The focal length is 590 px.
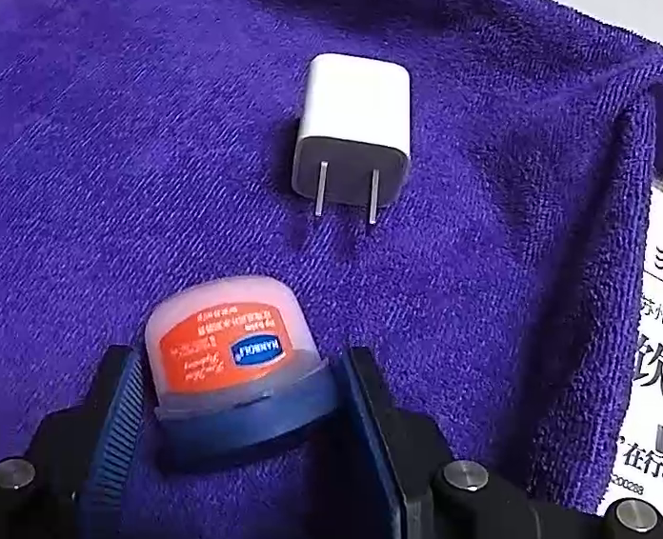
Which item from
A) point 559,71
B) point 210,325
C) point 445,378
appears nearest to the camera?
point 210,325

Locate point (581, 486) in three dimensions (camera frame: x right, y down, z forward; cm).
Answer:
(4.7, 4.0, 9.6)

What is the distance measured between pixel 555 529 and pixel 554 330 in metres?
0.059

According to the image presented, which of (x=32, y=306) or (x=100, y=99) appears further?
(x=100, y=99)

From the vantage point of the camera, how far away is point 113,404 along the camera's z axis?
3.61 inches

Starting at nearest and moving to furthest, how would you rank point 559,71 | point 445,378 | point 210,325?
point 210,325 → point 445,378 → point 559,71

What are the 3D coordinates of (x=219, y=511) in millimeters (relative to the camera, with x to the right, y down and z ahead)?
(-22, 51, 114)

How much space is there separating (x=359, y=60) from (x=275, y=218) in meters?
0.045

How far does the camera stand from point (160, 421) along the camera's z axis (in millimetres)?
106

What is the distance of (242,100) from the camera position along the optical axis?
163 millimetres

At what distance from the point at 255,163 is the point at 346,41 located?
0.180 feet

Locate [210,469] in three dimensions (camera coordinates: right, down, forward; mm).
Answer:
(-24, 43, 117)

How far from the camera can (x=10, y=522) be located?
0.061 metres

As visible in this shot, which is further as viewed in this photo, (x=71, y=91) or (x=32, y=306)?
(x=71, y=91)

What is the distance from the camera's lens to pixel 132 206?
143mm

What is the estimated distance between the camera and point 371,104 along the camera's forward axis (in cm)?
13.5

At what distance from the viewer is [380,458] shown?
8.6 cm

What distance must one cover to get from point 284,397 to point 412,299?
4.7 centimetres

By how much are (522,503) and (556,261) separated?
0.264 ft

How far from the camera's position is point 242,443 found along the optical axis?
104mm

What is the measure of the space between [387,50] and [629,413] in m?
0.127

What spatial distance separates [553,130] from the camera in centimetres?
15.1

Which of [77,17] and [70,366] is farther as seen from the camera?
[77,17]
